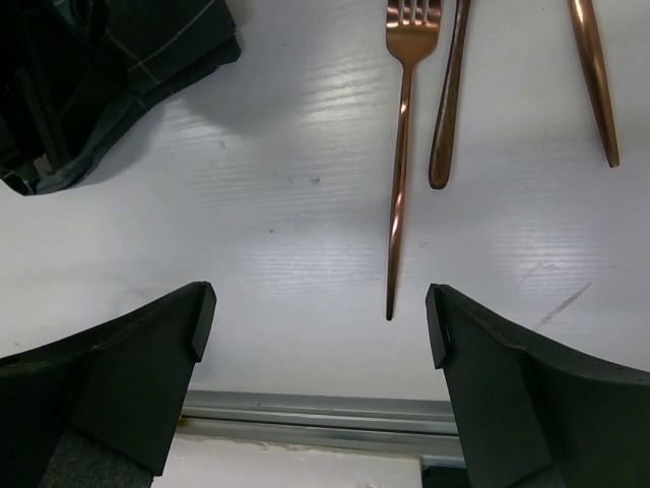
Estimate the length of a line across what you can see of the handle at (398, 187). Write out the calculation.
Physical size: about 15.5 cm
Opposite edges: (390, 319), (407, 65)
Apparent size = sqrt((407 - 390)^2 + (319 - 65)^2) = 255 px
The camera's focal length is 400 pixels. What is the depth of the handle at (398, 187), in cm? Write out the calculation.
Depth = focal length * physical size / apparent size = 400 * 15.5 / 255 = 24.3 cm
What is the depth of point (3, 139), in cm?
15.1
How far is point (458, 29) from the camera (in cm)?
19.5
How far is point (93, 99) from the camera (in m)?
0.196
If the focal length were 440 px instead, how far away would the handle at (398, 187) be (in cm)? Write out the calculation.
Depth = focal length * physical size / apparent size = 440 * 15.5 / 255 = 26.7 cm
